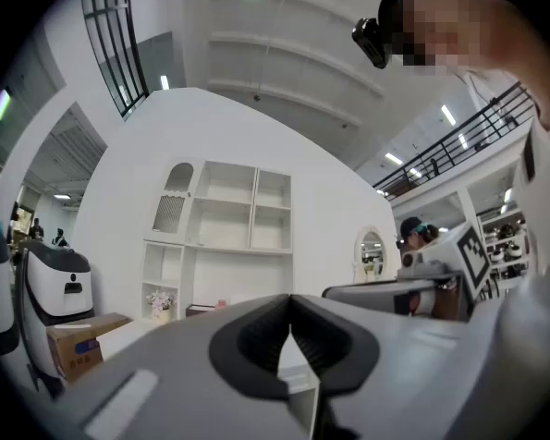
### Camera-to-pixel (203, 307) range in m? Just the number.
0.85

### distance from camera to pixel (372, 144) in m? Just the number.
4.27

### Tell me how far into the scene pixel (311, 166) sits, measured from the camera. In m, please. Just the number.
1.56

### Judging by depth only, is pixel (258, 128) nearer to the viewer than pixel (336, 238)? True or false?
false

